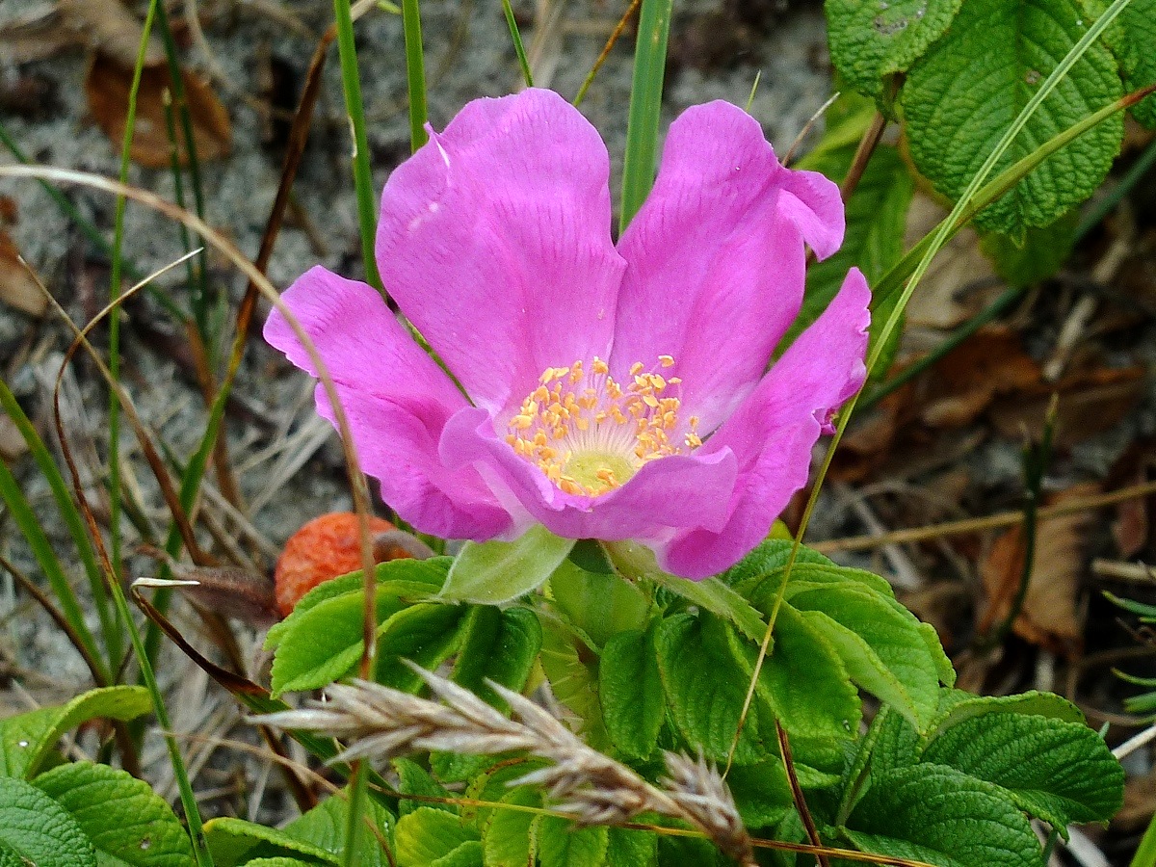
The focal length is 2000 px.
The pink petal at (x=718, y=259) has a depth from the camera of twenty-five centimetres.
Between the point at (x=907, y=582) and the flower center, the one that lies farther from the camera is the point at (x=907, y=582).
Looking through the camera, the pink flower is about twenty-six centimetres away.
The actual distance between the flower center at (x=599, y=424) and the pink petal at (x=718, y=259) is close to three centimetres.
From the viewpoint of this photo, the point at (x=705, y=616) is twenty-three centimetres away.
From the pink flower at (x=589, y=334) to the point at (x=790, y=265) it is three centimetres.
